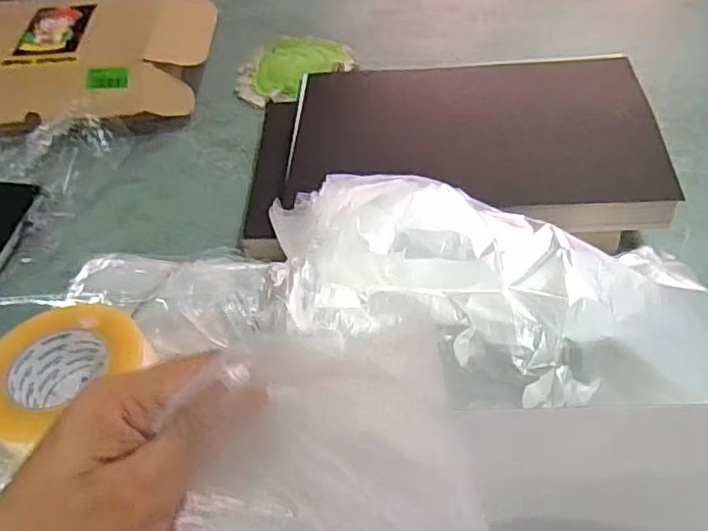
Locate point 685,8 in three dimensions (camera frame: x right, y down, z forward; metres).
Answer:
(0.523, -0.393, 0.946)

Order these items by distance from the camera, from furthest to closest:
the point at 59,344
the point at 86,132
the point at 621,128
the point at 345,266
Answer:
the point at 86,132, the point at 621,128, the point at 59,344, the point at 345,266

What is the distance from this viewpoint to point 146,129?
0.781 meters

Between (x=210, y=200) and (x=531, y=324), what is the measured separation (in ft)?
1.501

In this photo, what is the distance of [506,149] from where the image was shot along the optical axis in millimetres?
638

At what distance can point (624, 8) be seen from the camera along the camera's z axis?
94.5 cm

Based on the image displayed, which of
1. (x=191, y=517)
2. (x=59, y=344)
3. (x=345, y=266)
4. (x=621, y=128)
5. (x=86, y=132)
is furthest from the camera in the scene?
(x=86, y=132)

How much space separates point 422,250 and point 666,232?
31.4cm

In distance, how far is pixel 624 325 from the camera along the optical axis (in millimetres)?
401

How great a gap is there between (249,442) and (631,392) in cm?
31.0

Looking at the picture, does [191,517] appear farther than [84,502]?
Yes

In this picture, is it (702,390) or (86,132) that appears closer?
(702,390)

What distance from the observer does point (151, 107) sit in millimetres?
794

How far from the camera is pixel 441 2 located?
99.9cm

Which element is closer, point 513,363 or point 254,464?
point 254,464

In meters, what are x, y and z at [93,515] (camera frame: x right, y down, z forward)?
(-0.079, 0.078, 0.181)

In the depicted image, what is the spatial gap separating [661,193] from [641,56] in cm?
37.3

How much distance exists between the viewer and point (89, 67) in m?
0.825

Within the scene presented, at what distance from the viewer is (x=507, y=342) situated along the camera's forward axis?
40.0 cm

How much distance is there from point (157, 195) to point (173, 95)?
15.3cm

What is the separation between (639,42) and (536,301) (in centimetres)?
64.4

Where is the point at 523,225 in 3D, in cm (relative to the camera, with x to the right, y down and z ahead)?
(13.4, -2.8, 45.9)

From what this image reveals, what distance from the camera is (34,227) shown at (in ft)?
2.326
